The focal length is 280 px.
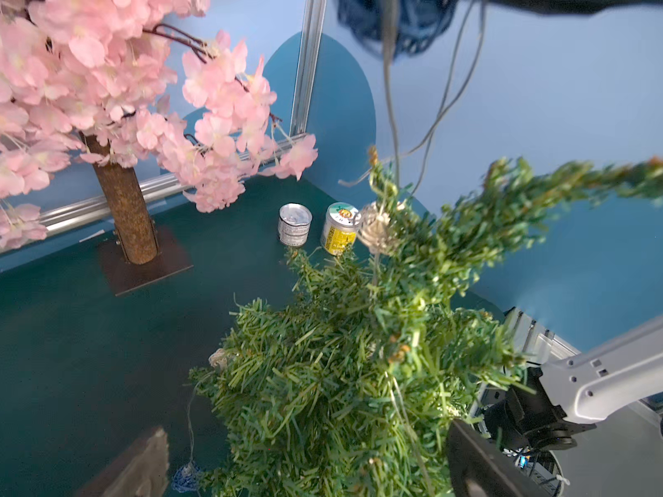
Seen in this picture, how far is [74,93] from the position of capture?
26.0cm

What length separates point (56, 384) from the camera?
0.34 m

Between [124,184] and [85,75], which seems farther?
[124,184]

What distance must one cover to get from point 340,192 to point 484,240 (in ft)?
2.52

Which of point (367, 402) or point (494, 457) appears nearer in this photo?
point (494, 457)

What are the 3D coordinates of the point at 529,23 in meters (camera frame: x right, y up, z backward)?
(0.311, 0.334, -0.505)

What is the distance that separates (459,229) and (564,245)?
639 mm

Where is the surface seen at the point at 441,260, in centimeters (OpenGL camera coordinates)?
(4.5, -0.5, -12.2)

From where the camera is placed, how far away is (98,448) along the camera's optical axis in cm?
30.6

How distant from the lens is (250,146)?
27.8 centimetres

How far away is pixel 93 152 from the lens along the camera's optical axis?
32.0cm

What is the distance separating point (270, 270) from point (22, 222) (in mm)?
369

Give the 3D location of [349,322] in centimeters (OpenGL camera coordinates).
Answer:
(1.0, -4.5, -17.8)

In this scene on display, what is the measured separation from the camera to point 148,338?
0.41 metres

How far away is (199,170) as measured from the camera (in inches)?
11.23

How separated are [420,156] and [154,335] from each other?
64.6 cm

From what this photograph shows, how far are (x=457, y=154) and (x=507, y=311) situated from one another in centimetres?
37.9

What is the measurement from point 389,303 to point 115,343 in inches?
18.08

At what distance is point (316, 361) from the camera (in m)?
0.17

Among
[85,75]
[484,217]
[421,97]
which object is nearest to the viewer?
[484,217]

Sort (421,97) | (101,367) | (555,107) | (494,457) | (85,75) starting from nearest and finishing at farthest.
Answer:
(494,457)
(85,75)
(101,367)
(555,107)
(421,97)

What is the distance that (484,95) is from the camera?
0.57 metres

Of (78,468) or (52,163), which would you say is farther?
(78,468)
